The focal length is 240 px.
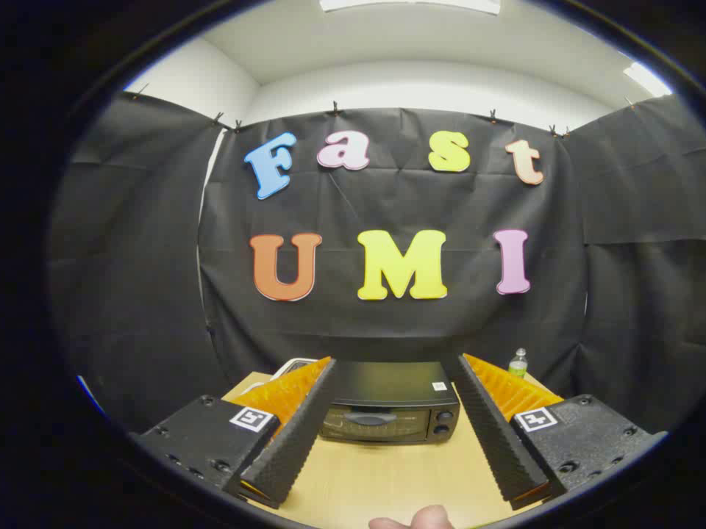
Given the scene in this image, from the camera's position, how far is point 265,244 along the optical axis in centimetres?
99.8

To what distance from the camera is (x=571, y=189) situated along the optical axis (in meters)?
0.722

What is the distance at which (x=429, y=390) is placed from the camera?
1.535 ft

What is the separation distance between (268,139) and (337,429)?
4.669 ft

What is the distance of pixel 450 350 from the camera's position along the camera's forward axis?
2.802 feet

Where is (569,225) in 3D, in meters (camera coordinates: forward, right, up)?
(0.735, 0.982, 0.224)

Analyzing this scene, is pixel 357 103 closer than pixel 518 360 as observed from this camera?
No

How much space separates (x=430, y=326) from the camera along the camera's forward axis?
2.864 feet

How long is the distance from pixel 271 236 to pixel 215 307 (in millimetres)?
500

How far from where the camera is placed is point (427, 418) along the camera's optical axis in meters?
0.391

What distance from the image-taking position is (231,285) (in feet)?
3.255

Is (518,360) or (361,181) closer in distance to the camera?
(518,360)

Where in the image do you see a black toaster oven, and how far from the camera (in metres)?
[390,409], 0.409 metres

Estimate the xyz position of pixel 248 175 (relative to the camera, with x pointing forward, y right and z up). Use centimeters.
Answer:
(104.0, -55.7, 51.0)

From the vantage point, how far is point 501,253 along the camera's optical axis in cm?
84.0

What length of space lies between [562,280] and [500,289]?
341 millimetres

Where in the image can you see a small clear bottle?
[517,362]

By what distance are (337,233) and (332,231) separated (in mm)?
27

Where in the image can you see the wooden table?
[393,470]
